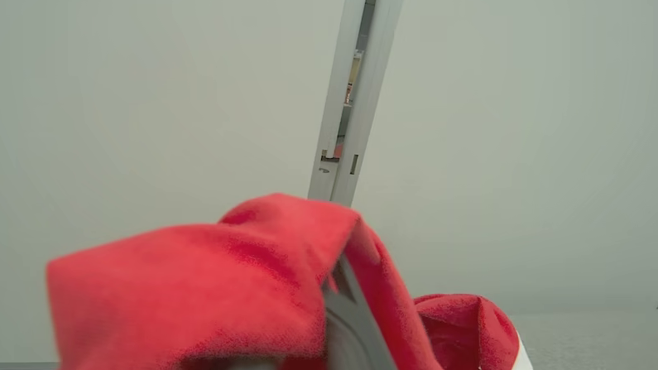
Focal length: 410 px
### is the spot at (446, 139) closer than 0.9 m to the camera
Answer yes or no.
yes

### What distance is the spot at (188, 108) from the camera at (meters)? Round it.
approximately 0.58 m

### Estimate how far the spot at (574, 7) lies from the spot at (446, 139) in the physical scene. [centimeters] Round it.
approximately 29 cm

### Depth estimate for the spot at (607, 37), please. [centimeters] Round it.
approximately 75 cm

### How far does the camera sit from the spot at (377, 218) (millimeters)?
approximately 740 mm

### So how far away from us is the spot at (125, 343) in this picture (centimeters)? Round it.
approximately 6 cm

